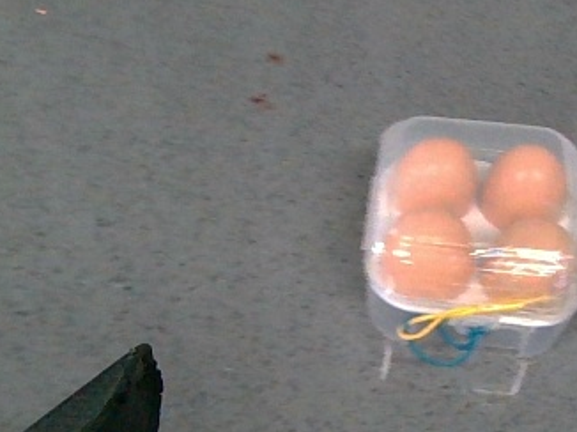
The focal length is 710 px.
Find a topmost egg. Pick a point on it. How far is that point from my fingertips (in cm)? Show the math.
Where the fingertips would meet: pixel (446, 372), depth ≈ 10.2 cm
Topmost egg: pixel (434, 176), depth ≈ 32.3 cm
Forward = object depth - fingertip depth = 32.3 - 10.2 = 22.1 cm
Right of the fingertips ≈ 1.4 cm
Down from the fingertips ≈ -4.3 cm
Total distance = √(forward² + right² + down²) = √(22.1² + 1.4² + (-4.3)²) = 22.6 cm
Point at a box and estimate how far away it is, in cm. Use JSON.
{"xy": [478, 248], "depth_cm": 30.5}
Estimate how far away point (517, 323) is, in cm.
30.8
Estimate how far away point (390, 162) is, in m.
0.333
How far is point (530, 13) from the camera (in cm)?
53.8
